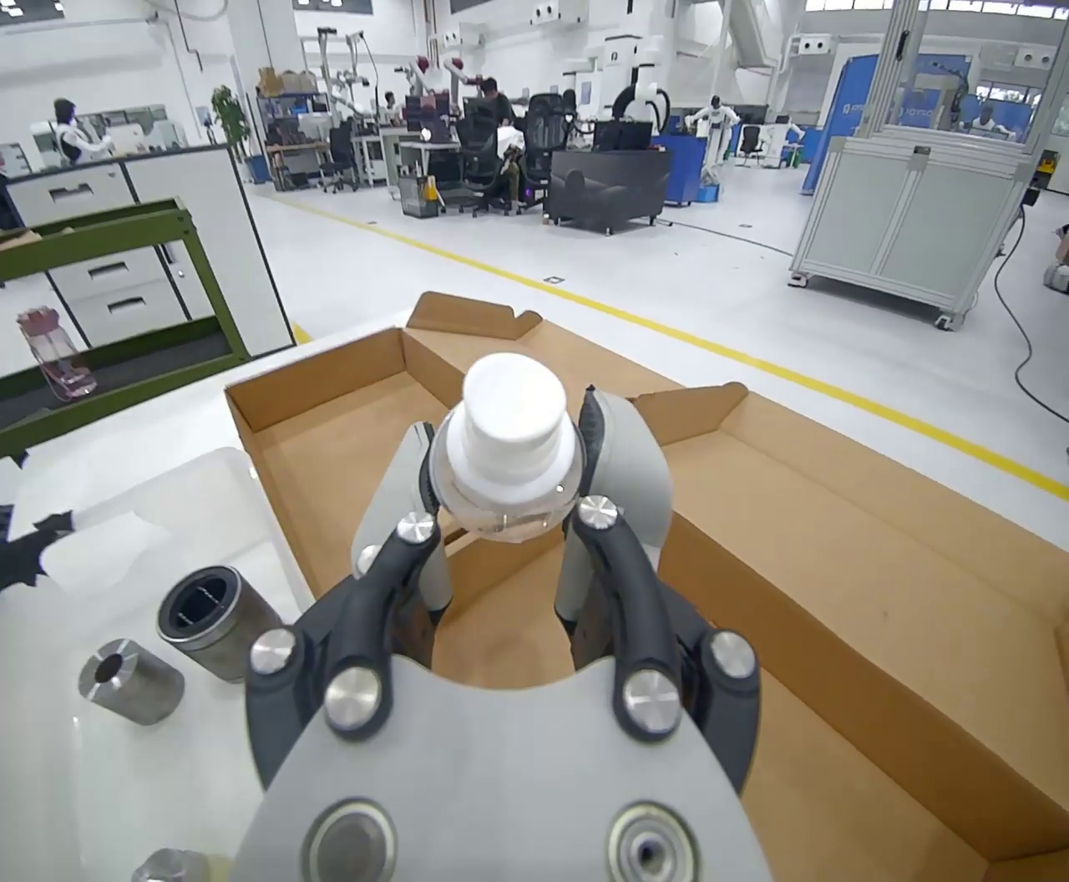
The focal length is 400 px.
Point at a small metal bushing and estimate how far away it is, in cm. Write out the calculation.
Location: (130, 676)
Opposite edges: (115, 713), (149, 652)
Span in pixels = √((149 − 115)² + (713 − 652)²) = 70 px
True span ≈ 4.0 cm
Depth = focal length × true span / span in pixels = 400 × 4.0 / 70 = 22.9 cm
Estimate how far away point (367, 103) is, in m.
5.19
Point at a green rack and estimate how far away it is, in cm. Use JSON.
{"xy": [125, 242], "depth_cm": 70.9}
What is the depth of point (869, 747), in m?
0.21
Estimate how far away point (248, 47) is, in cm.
459.8
